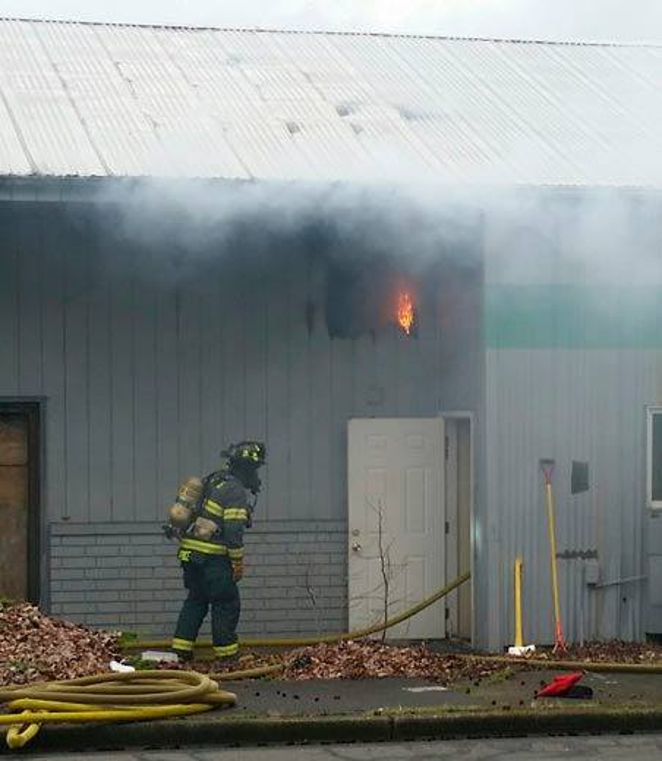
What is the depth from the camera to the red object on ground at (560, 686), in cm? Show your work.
Edges: (541, 698), (576, 671)
Physical span across the line of sight ≈ 29.7 cm
Span in the image = √((576 - 541)² + (698 - 671)²) = 44 px
Focal length ≈ 1730 px
Depth = focal length × physical span / span in the image = 1730 × 29.7 / 44 = 1167.8 cm
